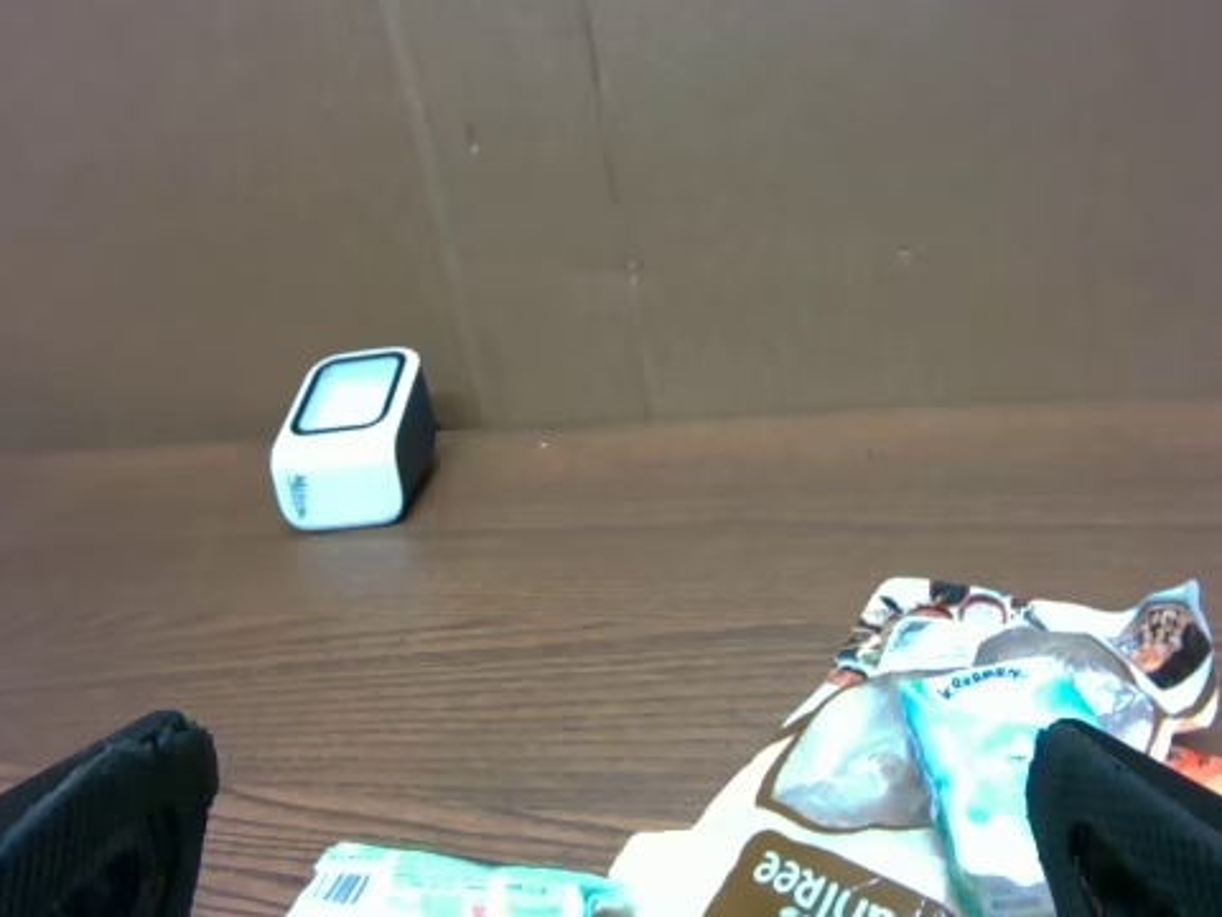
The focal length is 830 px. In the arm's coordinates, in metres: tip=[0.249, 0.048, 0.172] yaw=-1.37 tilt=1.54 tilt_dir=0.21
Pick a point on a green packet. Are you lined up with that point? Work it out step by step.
Green packet: pixel (375, 880)
Spot straight below the gripper: below the image
Gap right in the image: about -0.113 m
Gap up in the image: about 0.113 m
Image right, in the arm's axes = (cos(yaw), sin(yaw)) = (cos(-1.37), sin(-1.37)) = (0.199, -0.980)
Image up, in the arm's axes = (-sin(yaw), cos(yaw)) = (0.980, 0.199)
Move = gap right * image right + gap up * image up = -0.113 * (0.199, -0.980) + 0.113 * (0.980, 0.199) = (0.088, 0.133) m
New position = tip + move = (0.249, 0.048) + (0.088, 0.133) = (0.337, 0.181) m
Length of the move = sqrt(0.088^2 + 0.133^2) = 0.159 m
Lined up (within 0.02 m)? 0.159 >= 0.02, so no
